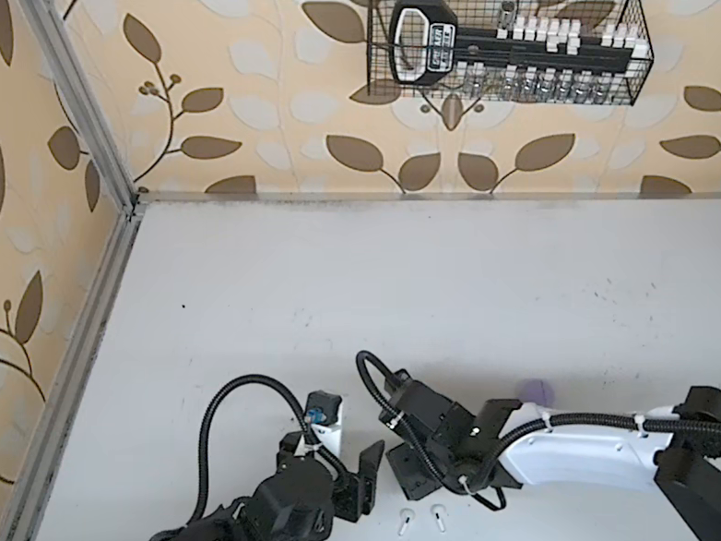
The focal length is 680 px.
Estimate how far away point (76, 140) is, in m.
1.124
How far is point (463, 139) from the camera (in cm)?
116.8
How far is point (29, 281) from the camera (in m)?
0.982
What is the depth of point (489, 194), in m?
1.257
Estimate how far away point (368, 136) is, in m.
1.168
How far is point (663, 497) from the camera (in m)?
0.495
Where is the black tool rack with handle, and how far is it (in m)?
(427, 42), 0.847 m
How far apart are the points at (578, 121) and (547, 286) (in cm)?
28.4
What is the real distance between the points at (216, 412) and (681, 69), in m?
0.849
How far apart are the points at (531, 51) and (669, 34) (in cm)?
29.7
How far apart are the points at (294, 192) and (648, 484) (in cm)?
89.7
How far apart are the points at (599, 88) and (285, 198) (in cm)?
59.8
